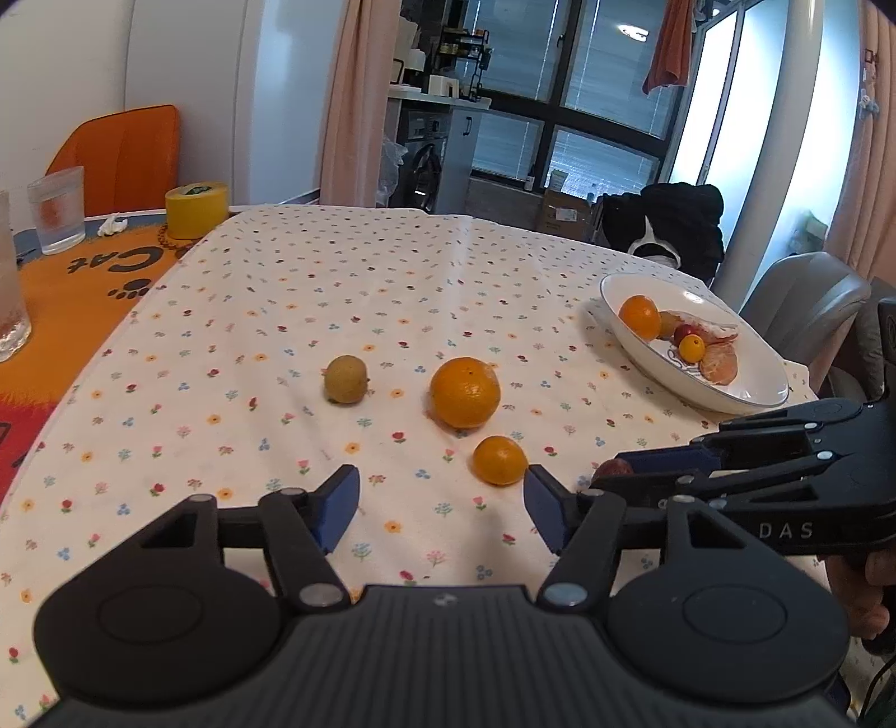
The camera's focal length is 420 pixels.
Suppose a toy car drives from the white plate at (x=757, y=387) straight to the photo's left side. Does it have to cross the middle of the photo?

yes

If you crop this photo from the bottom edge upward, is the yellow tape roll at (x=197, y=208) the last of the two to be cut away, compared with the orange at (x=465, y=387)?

yes

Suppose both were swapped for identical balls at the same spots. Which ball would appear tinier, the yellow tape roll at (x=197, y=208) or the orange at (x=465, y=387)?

the yellow tape roll

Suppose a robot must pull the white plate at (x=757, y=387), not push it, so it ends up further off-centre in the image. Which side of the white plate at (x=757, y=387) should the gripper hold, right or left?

right

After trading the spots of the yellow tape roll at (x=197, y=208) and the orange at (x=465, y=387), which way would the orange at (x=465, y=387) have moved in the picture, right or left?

left

